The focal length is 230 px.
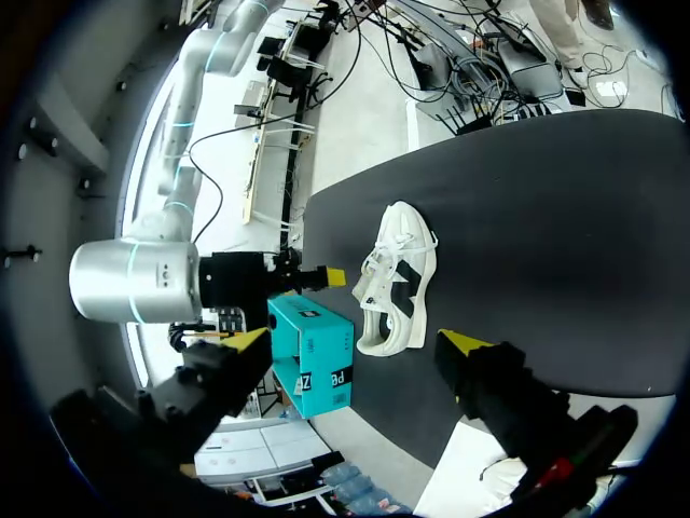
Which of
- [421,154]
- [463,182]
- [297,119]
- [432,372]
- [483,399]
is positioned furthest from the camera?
[297,119]

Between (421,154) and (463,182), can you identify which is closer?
(463,182)

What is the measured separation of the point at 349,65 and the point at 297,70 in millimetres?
894

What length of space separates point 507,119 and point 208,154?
3.52 m

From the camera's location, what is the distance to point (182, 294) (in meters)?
0.18

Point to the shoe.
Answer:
[398,278]

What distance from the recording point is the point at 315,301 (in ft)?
2.63

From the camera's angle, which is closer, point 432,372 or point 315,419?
point 432,372

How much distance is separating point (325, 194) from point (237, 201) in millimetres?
2733

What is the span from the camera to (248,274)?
0.756 feet

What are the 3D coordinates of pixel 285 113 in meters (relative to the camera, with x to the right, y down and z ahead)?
(-1.102, -2.369, 3.207)

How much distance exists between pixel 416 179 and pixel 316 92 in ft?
11.61

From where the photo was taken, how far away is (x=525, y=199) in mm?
249

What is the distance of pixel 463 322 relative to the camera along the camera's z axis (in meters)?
0.33

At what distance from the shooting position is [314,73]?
3.05m

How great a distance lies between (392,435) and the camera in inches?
17.05

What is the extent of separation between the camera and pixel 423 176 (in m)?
0.42

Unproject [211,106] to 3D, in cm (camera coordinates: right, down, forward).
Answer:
(-221.7, -236.3, 255.5)
